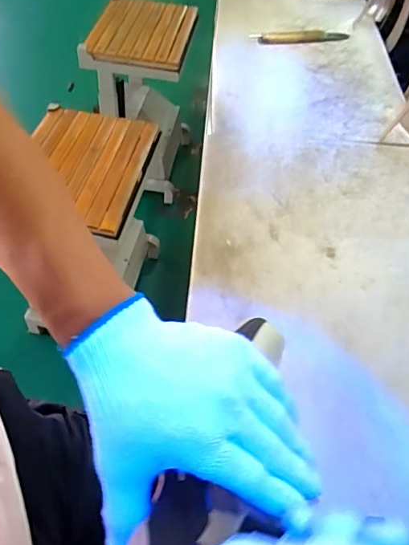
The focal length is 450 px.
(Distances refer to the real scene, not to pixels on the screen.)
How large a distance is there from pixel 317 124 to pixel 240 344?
1.613ft

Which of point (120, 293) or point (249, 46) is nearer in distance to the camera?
point (120, 293)

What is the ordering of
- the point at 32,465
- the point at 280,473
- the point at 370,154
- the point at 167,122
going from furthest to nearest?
1. the point at 167,122
2. the point at 370,154
3. the point at 32,465
4. the point at 280,473

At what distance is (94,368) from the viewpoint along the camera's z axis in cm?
28.9

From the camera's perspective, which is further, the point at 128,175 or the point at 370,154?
the point at 128,175

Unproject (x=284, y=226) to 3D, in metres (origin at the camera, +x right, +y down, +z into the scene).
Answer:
(0.097, -0.055, 0.561)

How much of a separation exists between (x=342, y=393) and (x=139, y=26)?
1386 mm

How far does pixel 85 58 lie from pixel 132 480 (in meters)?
1.281

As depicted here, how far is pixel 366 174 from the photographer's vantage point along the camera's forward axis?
628 millimetres

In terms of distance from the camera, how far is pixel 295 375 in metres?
0.436

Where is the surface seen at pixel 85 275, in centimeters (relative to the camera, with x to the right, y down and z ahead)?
(-8.0, 0.2, 29.9)

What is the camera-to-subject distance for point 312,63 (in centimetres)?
81.5

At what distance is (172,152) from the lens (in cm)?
162.4

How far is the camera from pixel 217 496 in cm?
28.2

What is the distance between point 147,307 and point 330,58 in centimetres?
69.7

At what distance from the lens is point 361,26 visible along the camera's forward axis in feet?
2.963

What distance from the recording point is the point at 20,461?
0.464 metres

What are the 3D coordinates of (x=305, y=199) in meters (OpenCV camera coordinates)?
(0.127, -0.092, 0.588)

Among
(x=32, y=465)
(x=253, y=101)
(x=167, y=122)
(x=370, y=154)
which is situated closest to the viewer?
(x=32, y=465)

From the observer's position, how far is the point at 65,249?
29.9cm

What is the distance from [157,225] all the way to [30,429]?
1.090 m

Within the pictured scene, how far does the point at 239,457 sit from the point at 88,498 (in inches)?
10.57

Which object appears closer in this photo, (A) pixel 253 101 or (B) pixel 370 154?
(B) pixel 370 154
